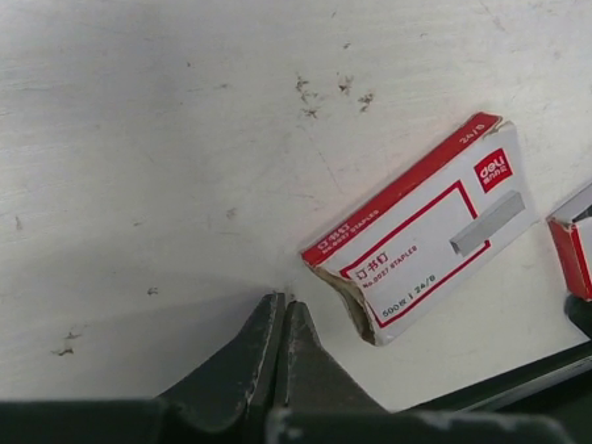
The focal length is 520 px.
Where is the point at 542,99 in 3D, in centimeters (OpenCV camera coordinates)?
(7.5, -3.8, 15.9)

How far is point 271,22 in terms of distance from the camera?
0.402 ft

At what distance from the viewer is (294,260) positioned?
14.7 centimetres

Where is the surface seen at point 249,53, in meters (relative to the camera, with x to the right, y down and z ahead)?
(-0.011, -0.039, 0.123)

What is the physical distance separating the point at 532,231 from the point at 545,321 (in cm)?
4.3

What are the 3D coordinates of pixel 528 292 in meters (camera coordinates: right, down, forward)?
(0.085, 0.026, 0.187)

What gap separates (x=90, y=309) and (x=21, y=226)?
0.03 m

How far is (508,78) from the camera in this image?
151mm

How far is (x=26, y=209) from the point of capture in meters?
0.12

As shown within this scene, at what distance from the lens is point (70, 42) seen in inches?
4.31

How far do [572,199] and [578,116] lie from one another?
0.03m

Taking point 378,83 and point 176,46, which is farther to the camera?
point 378,83

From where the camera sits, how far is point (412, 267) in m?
0.15

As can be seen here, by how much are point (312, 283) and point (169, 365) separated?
4.7cm

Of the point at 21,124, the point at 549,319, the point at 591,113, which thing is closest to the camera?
the point at 21,124

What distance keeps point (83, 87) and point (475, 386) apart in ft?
0.56

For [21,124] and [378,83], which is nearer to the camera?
[21,124]

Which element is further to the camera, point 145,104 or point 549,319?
point 549,319

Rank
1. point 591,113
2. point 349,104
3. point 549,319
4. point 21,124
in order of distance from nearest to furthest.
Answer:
point 21,124, point 349,104, point 591,113, point 549,319

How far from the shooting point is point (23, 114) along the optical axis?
0.364 feet

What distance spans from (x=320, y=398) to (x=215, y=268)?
0.07 m

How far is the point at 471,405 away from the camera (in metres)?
0.20

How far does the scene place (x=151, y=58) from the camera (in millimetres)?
116
